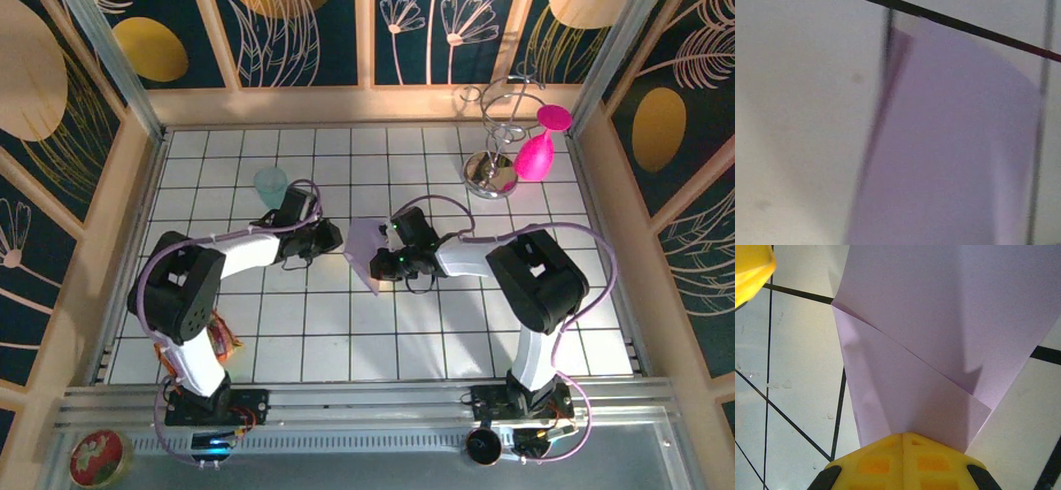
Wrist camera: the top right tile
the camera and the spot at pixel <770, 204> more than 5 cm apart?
yes
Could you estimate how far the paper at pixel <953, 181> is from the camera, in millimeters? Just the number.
158
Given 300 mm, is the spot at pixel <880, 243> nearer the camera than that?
yes
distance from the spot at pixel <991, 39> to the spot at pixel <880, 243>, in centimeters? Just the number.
9.8
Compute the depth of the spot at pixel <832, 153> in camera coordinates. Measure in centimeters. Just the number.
12.1
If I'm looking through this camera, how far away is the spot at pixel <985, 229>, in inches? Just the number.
6.8
